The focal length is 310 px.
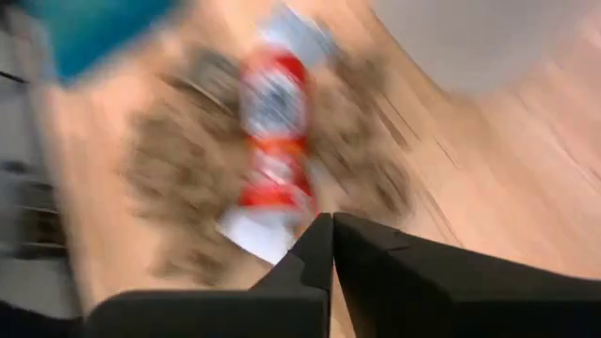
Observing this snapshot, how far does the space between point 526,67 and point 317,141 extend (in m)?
0.223

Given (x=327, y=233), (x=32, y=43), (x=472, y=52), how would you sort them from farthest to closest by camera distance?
(x=32, y=43), (x=472, y=52), (x=327, y=233)

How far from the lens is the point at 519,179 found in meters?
0.278

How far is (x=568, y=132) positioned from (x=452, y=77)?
0.379 feet

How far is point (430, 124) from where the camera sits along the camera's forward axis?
0.306m

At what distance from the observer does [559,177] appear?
0.273 metres

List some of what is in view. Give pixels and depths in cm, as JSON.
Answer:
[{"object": "bottle", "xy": [273, 141], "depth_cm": 26.4}]

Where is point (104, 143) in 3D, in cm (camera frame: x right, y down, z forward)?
(-23.8, -3.1, 36.8)

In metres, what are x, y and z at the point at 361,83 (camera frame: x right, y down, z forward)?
(0.066, -0.093, 0.332)

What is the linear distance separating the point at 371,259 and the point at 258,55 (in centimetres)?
34.1

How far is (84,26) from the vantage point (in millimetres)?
394

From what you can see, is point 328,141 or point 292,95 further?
point 328,141

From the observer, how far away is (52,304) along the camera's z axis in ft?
1.043

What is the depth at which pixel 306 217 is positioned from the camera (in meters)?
0.279

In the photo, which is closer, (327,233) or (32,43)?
(327,233)

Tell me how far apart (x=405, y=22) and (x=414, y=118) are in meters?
0.116

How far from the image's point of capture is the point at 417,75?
0.322 m

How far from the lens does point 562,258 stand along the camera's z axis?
0.255 metres
